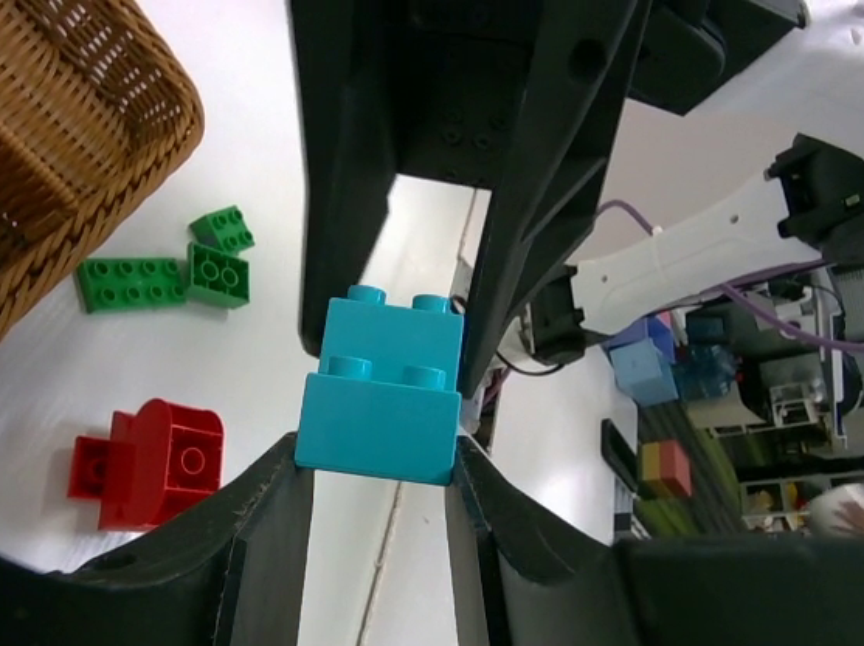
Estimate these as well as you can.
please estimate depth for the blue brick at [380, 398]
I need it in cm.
12.5cm
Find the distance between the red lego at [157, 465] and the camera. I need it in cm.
29.0cm
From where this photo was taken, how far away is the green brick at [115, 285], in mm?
359mm
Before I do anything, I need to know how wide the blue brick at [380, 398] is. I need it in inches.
1.2in
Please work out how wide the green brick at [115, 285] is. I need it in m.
0.030m
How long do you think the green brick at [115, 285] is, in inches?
2.5in
